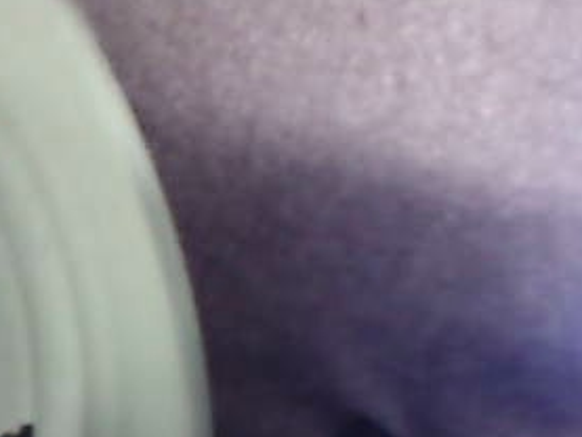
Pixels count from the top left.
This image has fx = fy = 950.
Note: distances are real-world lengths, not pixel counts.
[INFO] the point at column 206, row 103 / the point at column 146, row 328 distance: 3.2 cm
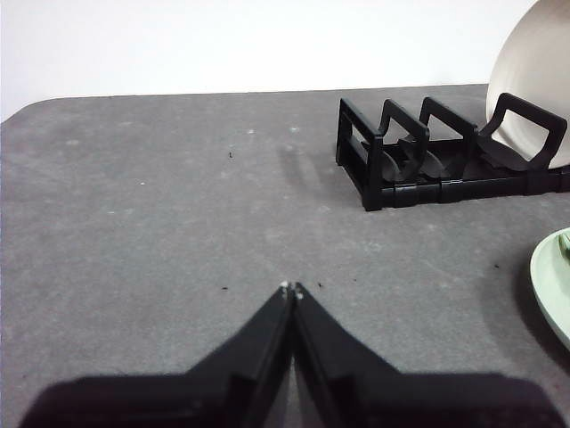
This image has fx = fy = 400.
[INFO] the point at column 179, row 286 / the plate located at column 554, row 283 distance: 28.4 cm
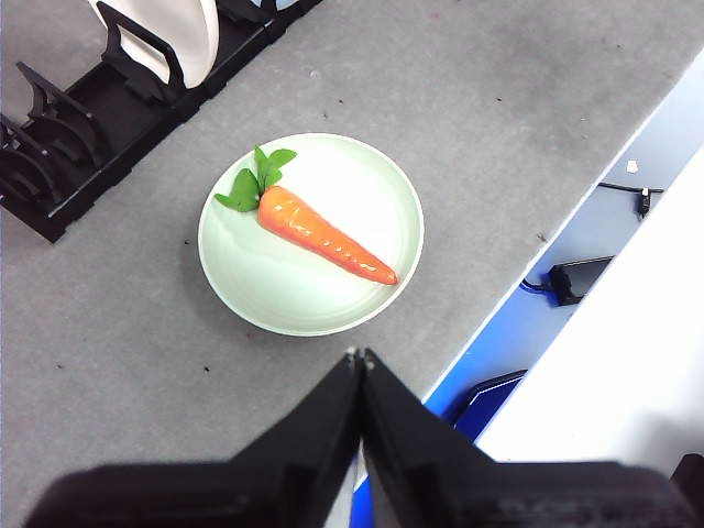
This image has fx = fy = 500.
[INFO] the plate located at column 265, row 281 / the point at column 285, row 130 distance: 16.9 cm
